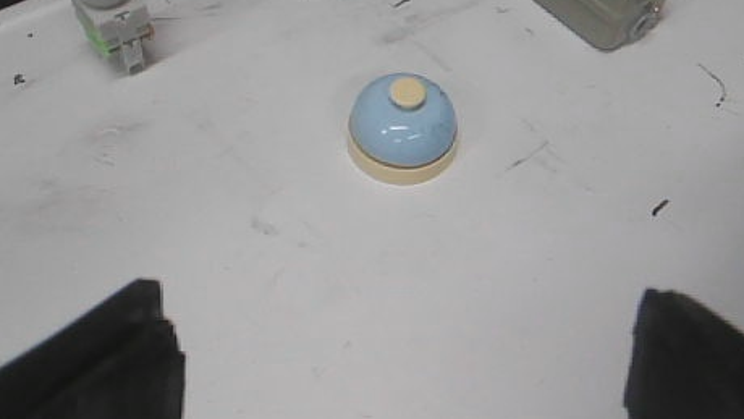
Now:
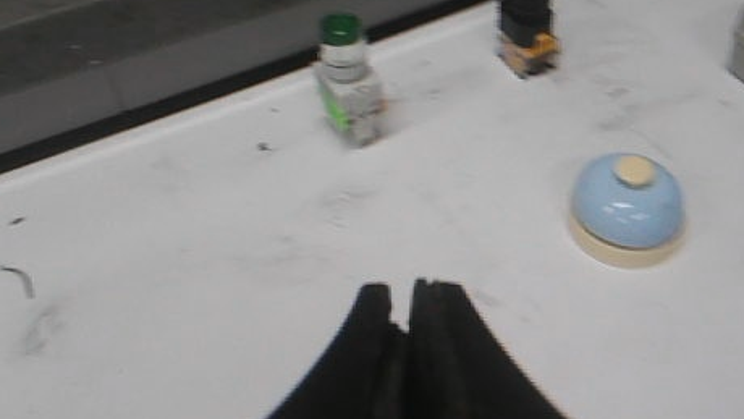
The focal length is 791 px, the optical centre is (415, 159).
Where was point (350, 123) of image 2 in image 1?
[114, 51]
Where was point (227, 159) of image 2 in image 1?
out of view
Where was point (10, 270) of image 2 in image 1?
out of view
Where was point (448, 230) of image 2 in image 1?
[227, 159]
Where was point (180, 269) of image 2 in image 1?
out of view
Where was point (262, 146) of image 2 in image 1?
[18, 78]
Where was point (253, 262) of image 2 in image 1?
[13, 209]
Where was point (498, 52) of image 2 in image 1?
out of view
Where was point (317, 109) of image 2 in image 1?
[79, 33]
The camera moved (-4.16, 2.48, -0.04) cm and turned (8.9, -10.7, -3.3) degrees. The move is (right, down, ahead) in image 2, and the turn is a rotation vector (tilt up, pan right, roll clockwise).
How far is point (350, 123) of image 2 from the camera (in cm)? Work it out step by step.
Same point in image 1: (114, 51)
Lens distortion: small
With the camera's turn undone = (114, 51) rotated by (-8.9, 10.7, 3.3) degrees = (279, 165)
Parallax in x = 279 - 350 = -71 px
Pixels from centre = 279 - 415 = -136 px
Depth = (focal length × move right - pixels from centre × move ahead) / parallax = (791 × (-4.16) - (-136) × (-0.04)) / (-71) = (-3290.56 - 5.44) / (-71) = -3296 / (-71) = 46.4 cm
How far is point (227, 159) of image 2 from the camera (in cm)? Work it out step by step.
Same point in image 1: out of view, so can't triangulate
Estimated depth ≈ 48.8 cm
